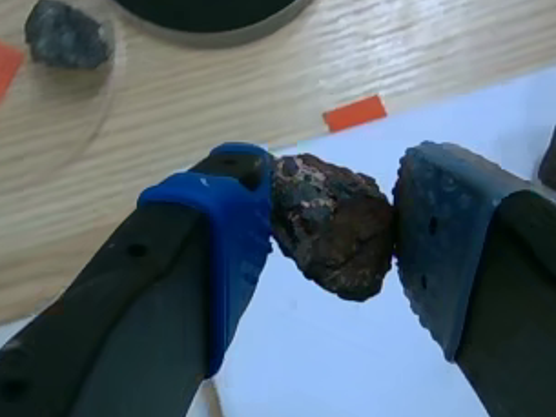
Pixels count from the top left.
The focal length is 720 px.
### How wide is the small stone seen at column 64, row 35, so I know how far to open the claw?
0.8 inches

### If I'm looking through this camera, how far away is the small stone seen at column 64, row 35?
9.1 inches

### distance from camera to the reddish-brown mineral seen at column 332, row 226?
5.6 inches

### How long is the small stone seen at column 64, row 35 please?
1.1 inches

